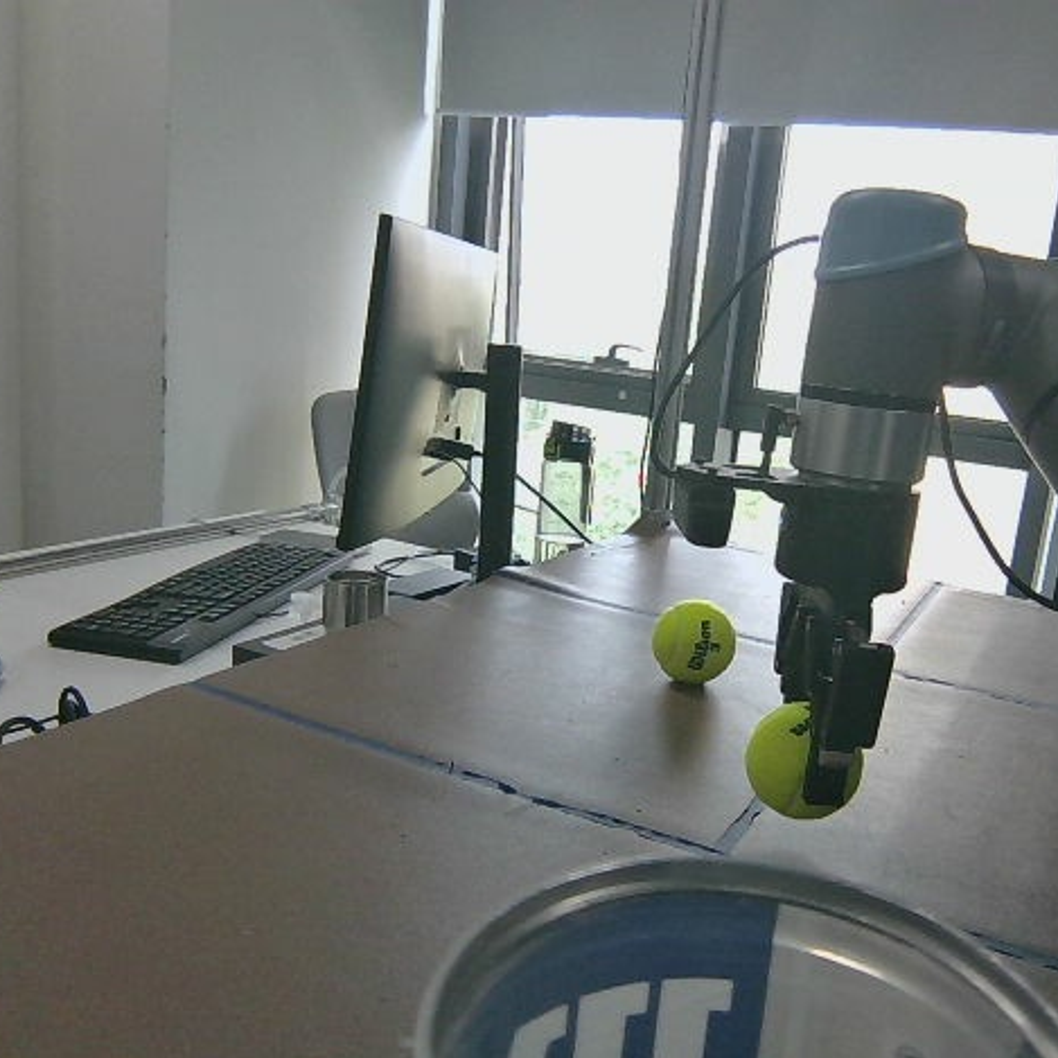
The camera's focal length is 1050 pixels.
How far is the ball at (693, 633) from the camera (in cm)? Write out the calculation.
Physical span ≈ 6.4 cm
Edge pixels: (693, 601), (693, 682)
Span in pixels = 682 - 601 = 81 px
Depth = focal length · physical span / span in pixels = 1050 · 6.4 / 81 = 83.0 cm
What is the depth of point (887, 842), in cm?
61.9
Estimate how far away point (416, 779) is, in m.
0.63
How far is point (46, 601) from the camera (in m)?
1.19
